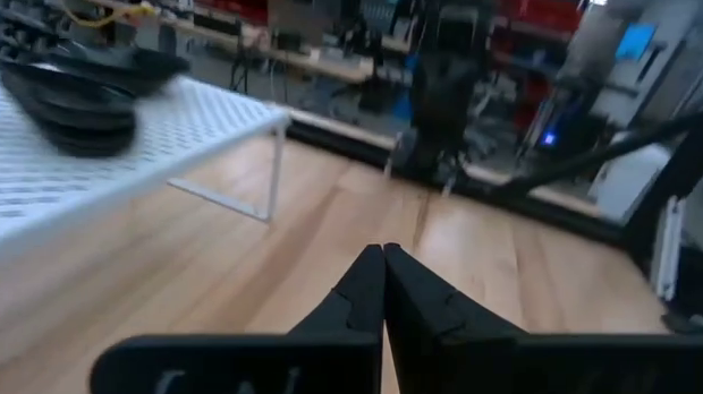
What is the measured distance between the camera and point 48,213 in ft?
0.577

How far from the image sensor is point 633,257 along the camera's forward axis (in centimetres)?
57.3

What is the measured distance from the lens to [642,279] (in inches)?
20.52

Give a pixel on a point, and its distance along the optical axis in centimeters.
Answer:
(381, 253), 9.8 centimeters

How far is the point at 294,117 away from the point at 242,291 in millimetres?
490

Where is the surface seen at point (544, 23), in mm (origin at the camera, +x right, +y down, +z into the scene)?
(1667, -1503, 3159)

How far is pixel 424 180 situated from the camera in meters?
0.646

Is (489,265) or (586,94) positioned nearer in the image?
(489,265)

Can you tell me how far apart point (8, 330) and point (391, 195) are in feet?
1.505

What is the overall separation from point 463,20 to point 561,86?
132.97 inches

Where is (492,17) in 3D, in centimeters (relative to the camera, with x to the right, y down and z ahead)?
(17.5, -22.3, 45.5)

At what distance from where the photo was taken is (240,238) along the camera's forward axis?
409 millimetres

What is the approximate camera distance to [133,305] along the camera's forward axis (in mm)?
303

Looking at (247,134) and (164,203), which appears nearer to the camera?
(247,134)

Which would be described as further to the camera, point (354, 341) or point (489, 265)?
point (489, 265)

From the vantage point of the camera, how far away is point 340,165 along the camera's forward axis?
0.640m

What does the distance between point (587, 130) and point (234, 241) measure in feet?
11.943

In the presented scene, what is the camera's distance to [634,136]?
52.3 centimetres
